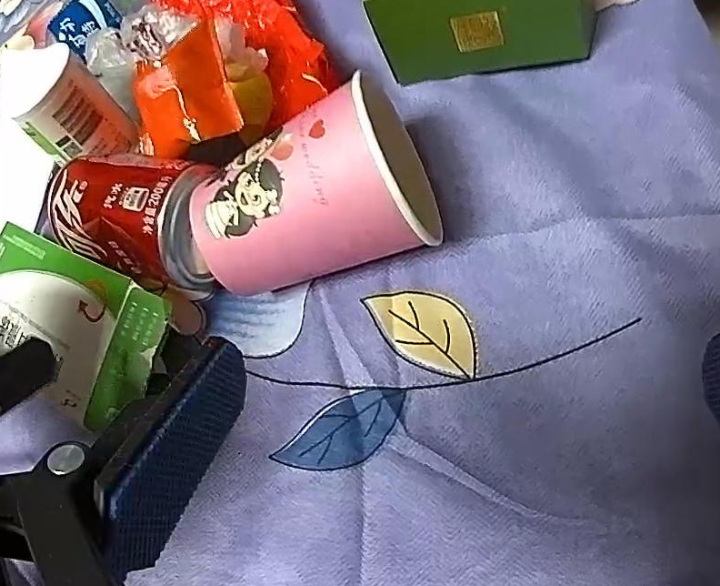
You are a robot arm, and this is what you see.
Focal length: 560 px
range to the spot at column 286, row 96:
0.259m
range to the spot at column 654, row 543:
0.160m
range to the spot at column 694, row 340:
0.176m
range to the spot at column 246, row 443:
0.226m
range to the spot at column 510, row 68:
0.250m
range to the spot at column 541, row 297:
0.205m
